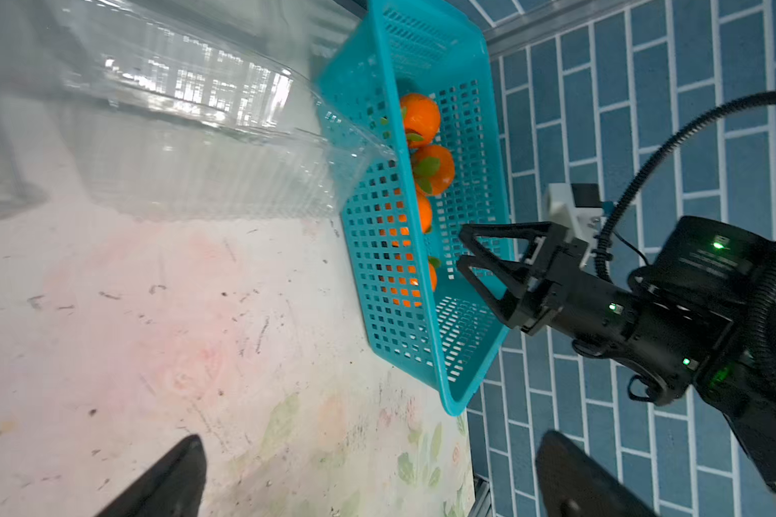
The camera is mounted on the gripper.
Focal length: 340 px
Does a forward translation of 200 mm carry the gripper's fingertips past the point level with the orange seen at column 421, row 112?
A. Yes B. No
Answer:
B
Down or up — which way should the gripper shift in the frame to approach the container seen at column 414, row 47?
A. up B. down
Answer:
A
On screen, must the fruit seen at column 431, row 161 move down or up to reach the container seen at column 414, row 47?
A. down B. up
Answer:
B
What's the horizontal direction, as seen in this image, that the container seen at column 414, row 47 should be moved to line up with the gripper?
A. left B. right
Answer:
A
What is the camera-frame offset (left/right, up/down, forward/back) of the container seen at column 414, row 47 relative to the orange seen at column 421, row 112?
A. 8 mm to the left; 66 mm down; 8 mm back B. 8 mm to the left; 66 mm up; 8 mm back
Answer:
B
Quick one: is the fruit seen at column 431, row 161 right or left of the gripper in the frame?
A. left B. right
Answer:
B
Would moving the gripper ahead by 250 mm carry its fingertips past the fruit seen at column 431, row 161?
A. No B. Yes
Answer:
A
